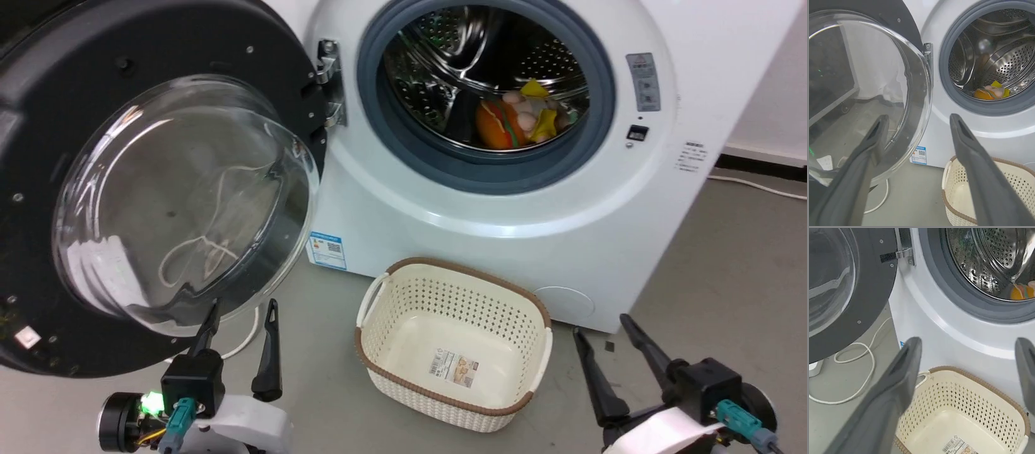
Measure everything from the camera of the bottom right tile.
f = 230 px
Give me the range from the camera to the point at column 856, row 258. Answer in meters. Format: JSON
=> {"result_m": 0.462}
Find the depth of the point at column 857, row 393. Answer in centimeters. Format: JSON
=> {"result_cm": 81.9}
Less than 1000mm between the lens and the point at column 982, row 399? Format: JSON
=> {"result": true}
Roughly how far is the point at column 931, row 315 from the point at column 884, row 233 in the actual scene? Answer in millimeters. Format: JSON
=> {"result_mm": 221}
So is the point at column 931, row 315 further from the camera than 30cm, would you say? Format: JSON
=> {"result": true}
